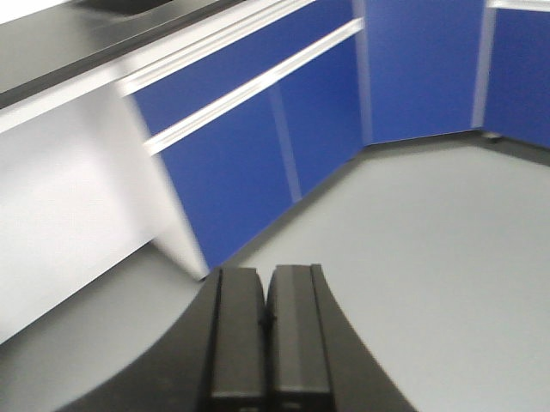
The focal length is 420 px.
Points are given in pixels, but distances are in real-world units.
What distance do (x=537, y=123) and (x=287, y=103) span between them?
0.842m

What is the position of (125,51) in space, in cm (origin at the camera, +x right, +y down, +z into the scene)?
(-28.2, -27.5, 84.1)

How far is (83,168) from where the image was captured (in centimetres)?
118.4

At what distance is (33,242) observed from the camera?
116.0 cm

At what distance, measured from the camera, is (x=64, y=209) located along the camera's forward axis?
1.189m

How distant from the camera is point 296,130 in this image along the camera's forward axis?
1212 millimetres

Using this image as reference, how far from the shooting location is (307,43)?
3.701 ft

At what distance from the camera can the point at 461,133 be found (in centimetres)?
162.5

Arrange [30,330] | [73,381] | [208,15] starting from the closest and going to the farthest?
[208,15]
[73,381]
[30,330]

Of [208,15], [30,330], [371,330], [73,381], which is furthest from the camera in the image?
[30,330]

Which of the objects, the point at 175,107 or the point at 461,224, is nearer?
the point at 175,107

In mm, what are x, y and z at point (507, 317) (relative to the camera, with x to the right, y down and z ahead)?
(569, 304, 1005)

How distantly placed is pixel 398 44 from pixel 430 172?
1.489 feet

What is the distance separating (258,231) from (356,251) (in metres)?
0.302

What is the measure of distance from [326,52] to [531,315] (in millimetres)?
850

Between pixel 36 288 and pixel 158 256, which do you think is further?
pixel 158 256

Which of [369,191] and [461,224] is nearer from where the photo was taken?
[461,224]

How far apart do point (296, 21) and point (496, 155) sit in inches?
35.05

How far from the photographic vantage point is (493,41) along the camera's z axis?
131.3 centimetres

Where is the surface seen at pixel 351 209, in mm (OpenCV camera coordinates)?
(285, 68, 1409)

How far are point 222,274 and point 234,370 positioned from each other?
0.034 meters

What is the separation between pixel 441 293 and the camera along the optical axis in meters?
1.096

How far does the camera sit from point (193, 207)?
1042 millimetres
